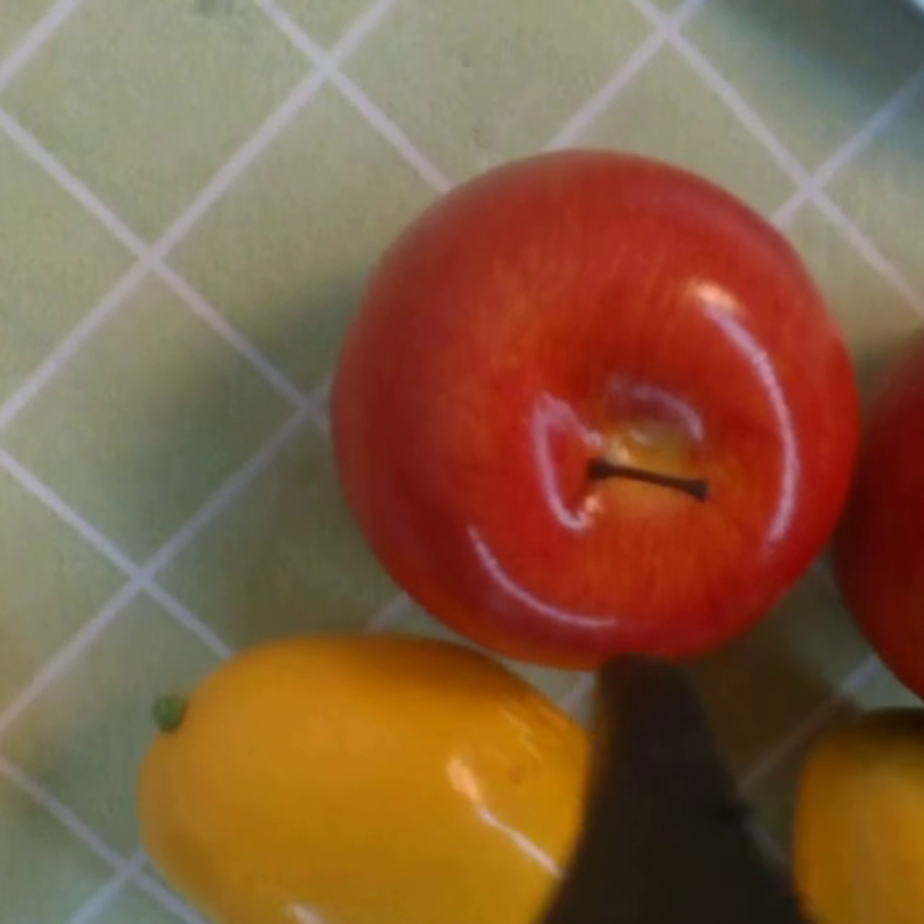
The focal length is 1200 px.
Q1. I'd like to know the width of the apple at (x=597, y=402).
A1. approximately 7.6 cm

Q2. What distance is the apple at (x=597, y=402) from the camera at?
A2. approximately 16.3 cm

